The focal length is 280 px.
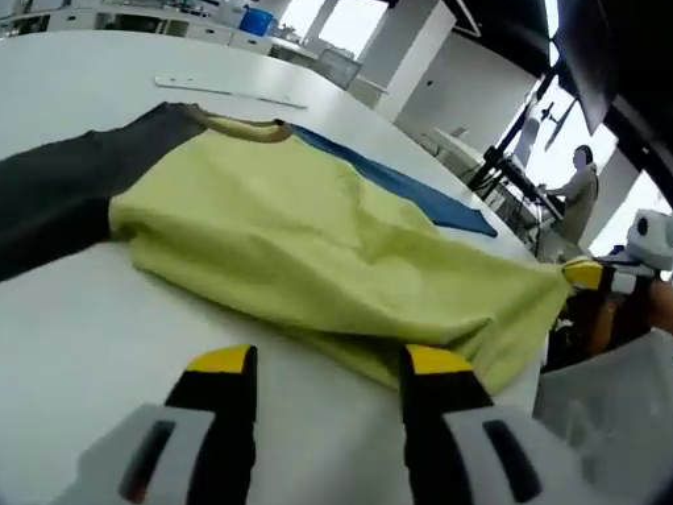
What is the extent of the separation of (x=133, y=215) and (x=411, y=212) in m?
0.27

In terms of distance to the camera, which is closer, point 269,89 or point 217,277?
point 217,277

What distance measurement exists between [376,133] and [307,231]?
491 mm

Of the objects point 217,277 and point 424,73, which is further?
point 424,73

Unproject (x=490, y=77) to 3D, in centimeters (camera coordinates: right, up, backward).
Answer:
(284.6, 307.2, -368.9)

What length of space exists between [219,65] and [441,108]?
503.9 cm

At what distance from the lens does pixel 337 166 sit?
1.073ft

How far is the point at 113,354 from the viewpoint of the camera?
0.286ft

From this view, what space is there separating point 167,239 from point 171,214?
1.4cm

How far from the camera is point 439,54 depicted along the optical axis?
13.395ft

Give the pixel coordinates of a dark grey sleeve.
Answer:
(11, 211)

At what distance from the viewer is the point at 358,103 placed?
2.820 ft

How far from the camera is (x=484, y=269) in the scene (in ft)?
0.71

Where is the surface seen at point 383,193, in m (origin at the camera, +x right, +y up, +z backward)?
(0.058, 0.072, -0.331)

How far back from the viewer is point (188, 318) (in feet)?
0.40

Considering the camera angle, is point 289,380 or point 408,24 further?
point 408,24

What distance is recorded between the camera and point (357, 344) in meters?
0.16

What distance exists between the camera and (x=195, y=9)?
142.33 inches
